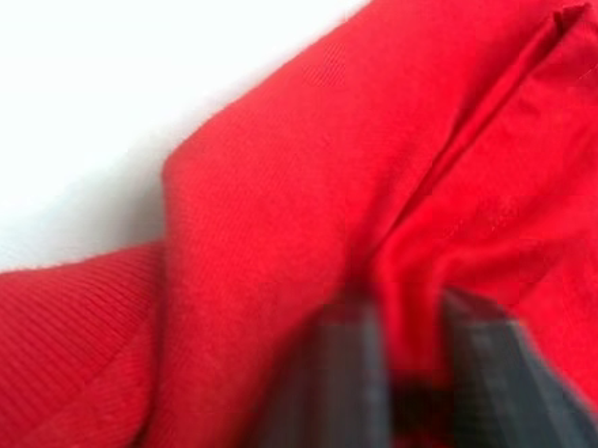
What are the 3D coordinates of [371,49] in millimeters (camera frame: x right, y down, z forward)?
(14, -33, 103)

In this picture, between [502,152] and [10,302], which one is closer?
[10,302]

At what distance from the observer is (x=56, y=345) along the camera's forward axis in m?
0.065

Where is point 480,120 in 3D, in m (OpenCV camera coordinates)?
(0.038, -0.022, 0.110)

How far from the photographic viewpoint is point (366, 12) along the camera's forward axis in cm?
10.9

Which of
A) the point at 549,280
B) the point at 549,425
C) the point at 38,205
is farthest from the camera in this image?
the point at 549,280

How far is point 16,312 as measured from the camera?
65 millimetres

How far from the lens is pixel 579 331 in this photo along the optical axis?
12.1 centimetres

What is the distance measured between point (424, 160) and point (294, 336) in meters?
0.045

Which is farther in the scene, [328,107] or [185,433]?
[328,107]

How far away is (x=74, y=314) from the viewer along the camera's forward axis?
6.6 cm

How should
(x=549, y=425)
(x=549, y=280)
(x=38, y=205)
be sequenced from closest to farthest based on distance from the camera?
(x=549, y=425)
(x=38, y=205)
(x=549, y=280)

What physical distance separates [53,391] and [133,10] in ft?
0.208

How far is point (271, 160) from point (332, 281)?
0.022 meters

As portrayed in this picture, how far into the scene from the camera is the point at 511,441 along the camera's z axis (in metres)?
0.057

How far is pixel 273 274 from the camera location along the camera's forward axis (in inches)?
3.11

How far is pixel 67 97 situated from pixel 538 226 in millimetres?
93

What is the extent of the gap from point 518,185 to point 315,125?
0.048m

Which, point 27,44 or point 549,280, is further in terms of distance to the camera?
point 549,280

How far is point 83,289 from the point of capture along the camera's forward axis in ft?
0.224

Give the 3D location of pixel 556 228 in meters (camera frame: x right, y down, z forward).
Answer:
(0.056, 0.001, 0.112)

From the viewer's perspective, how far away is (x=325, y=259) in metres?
0.087

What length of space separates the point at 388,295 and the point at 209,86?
49 millimetres
